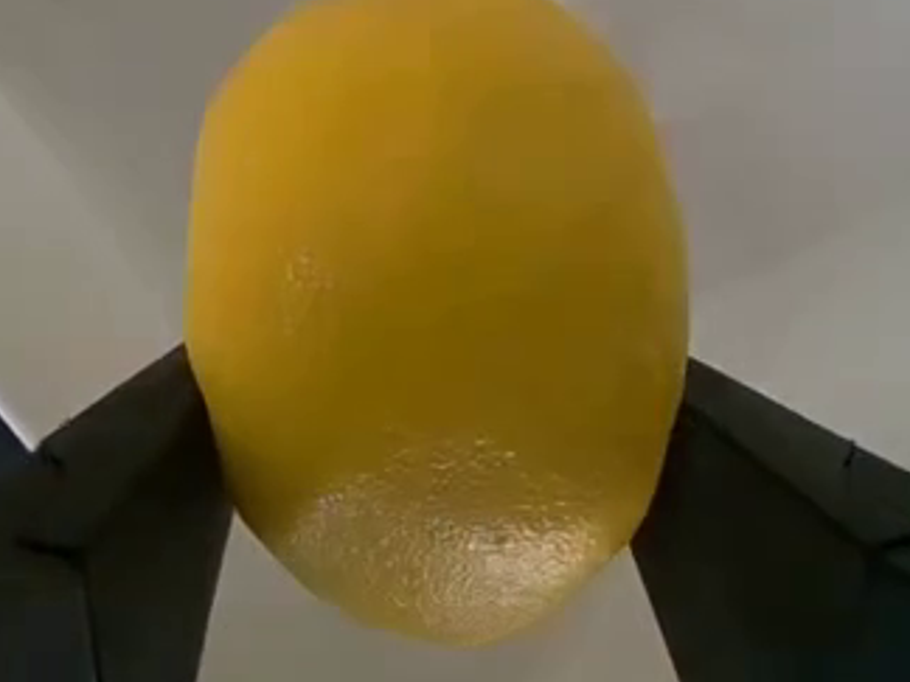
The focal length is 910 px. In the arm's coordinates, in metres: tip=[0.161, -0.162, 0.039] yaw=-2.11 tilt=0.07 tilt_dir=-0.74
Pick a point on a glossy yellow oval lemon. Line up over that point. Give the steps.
Glossy yellow oval lemon: at (439, 284)
Spot straight below the gripper: (430, 380)
Error right in the picture ~ -0.002 m
Error up in the picture ~ 0.021 m
Picture right, in the arm's axes = (cos(yaw), sin(yaw)) = (cos(-2.11), sin(-2.11)) = (-0.513, -0.858)
Picture up, in the arm's axes = (-sin(yaw), cos(yaw)) = (0.858, -0.513)
Move = error right * picture right + error up * picture up = -0.002 * (-0.513, -0.858) + 0.021 * (0.858, -0.513) = (0.019, -0.009) m
New position = tip + move = (0.161, -0.162) + (0.019, -0.009) = (0.180, -0.171) m
Length of the move = sqrt(0.019**2 + (-0.009)**2) = 0.021 m
Lined up already (within 0.02 m)? 0.021 >= 0.02, so no
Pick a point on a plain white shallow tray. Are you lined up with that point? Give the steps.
Plain white shallow tray: at (902, 18)
Spot straight below the gripper: (430, 380)
Error right in the picture ~ 0.079 m
Error up in the picture ~ 0.040 m
Picture right, in the arm's axes = (cos(yaw), sin(yaw)) = (cos(-2.11), sin(-2.11)) = (-0.513, -0.858)
Picture up, in the arm's axes = (-sin(yaw), cos(yaw)) = (0.858, -0.513)
Move = error right * picture right + error up * picture up = 0.079 * (-0.513, -0.858) + 0.040 * (0.858, -0.513) = (-0.006, -0.088) m
New position = tip + move = (0.161, -0.162) + (-0.006, -0.088) = (0.155, -0.250) m
Length of the move = sqrt((-0.006)**2 + (-0.088)**2) = 0.088 m
Lined up (within 0.02 m)? 0.088 >= 0.02, so no
